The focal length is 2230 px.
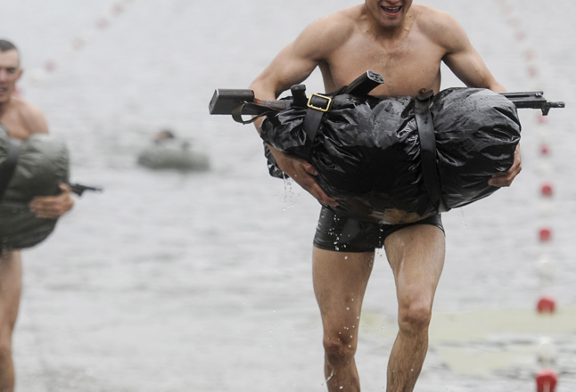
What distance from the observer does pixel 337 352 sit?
31.2 feet

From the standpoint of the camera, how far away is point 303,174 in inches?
347

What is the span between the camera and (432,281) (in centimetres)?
889

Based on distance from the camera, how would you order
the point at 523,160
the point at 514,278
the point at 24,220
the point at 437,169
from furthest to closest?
1. the point at 523,160
2. the point at 514,278
3. the point at 24,220
4. the point at 437,169

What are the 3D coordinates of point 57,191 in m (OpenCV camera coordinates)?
(-1.31, -0.02, 12.64)

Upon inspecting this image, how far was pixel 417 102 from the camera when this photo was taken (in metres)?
8.81

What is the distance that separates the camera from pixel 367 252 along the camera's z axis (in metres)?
9.54

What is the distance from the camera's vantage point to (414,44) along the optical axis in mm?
9252

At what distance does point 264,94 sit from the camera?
914cm

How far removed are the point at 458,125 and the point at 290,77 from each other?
3.36 ft

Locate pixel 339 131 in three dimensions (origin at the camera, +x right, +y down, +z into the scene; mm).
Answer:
(195, -246, 8465)

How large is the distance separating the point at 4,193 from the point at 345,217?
3436 mm

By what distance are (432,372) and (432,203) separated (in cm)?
755

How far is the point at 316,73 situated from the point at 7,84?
35576 millimetres

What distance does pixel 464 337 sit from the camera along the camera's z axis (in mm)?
18066

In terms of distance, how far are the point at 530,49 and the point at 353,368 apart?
39627mm

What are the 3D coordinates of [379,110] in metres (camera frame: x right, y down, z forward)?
(0.35, -0.33, 8.55)

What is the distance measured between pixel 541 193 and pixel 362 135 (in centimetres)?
2114

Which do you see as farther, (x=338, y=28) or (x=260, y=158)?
(x=260, y=158)

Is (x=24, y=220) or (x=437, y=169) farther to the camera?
(x=24, y=220)

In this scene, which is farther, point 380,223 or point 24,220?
point 24,220

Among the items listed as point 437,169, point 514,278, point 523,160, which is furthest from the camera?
point 523,160

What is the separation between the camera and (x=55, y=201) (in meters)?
12.6
